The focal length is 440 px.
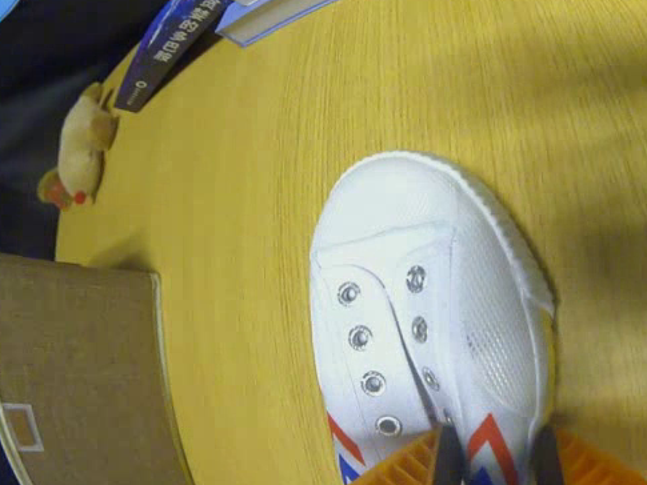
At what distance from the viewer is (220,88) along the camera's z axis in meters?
0.361

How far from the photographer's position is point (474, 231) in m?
0.135

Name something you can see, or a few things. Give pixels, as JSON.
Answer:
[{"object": "white canvas shoe", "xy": [424, 327]}, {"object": "small tan plush toy", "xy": [82, 145]}, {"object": "brown cardboard panel", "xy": [78, 392]}]

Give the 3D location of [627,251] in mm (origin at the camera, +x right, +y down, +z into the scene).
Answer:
(106, 3, 127)

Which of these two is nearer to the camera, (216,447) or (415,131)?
(415,131)

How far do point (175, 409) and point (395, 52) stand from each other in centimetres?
34.8

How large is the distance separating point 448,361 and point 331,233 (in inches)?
2.93

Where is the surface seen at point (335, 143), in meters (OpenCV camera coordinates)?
(0.004, -0.062, 0.240)

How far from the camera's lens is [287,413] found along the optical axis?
24.1 cm

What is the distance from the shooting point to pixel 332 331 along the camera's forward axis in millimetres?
166

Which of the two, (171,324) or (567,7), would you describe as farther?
(171,324)

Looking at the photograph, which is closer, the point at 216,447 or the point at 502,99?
the point at 502,99

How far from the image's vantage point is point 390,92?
221mm

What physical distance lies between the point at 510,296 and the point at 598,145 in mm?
80

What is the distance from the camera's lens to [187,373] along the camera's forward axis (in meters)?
0.329

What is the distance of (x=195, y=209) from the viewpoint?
0.342 m

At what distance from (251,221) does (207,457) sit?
216mm

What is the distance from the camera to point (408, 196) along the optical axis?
0.153 metres
